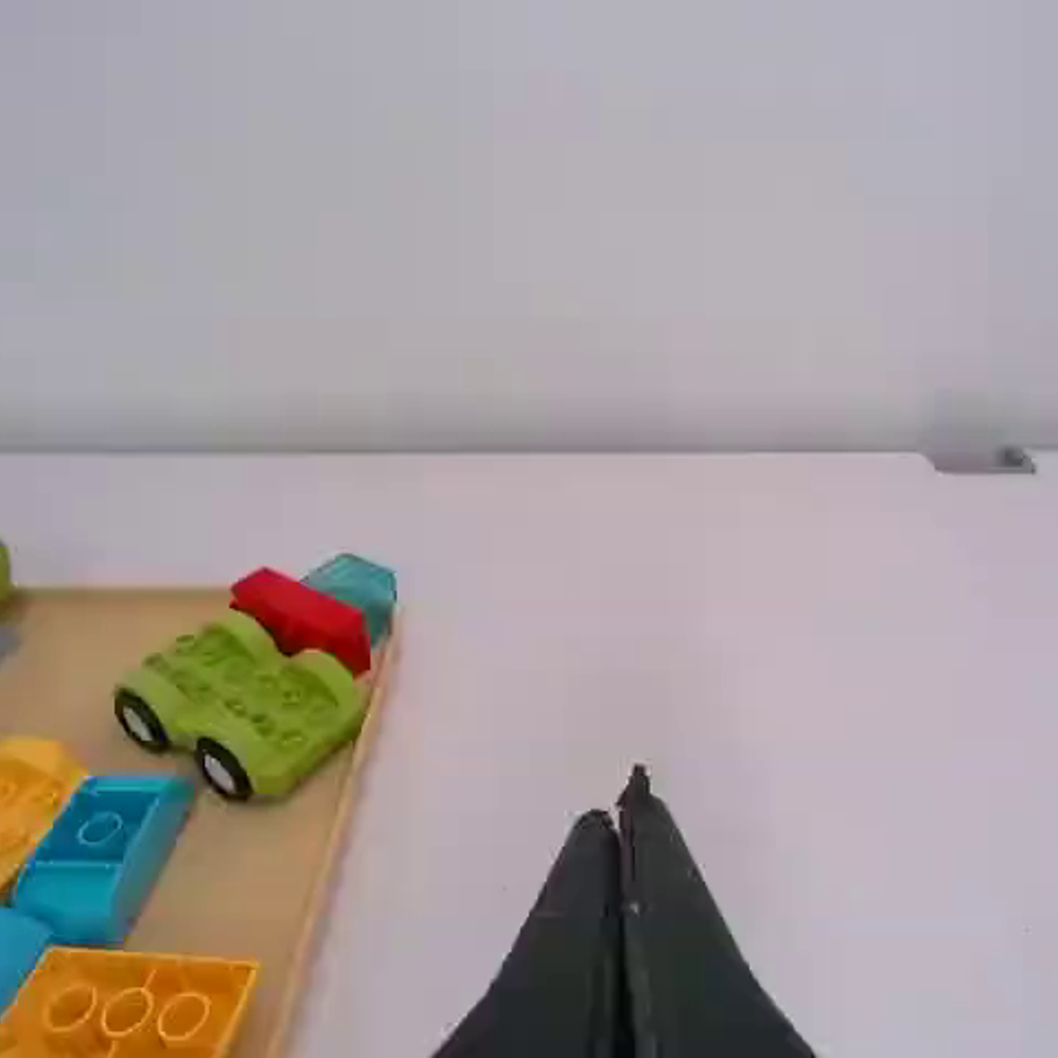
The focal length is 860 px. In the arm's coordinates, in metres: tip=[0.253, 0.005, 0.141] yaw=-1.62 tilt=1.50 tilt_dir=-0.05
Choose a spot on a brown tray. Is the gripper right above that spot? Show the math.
Brown tray: pixel (100, 631)
Where the gripper would land: below the picture
Error right in the picture ≈ -0.247 m
Error up in the picture ≈ 0.265 m
Picture right, in the arm's axes = (cos(yaw), sin(yaw)) = (cos(-1.62), sin(-1.62)) = (-0.049, -0.999)
Picture up, in the arm's axes = (-sin(yaw), cos(yaw)) = (0.999, -0.049)
Move = error right × picture right + error up × picture up = -0.247 × (-0.049, -0.999) + 0.265 × (0.999, -0.049) = (0.277, 0.234) m
New position = tip + move = (0.253, 0.005) + (0.277, 0.234) = (0.530, 0.239) m
Length of the move = √(0.277² + 0.234²) = 0.363 m
Lined up (within 0.02 m)? 0.363 ≥ 0.02, so no
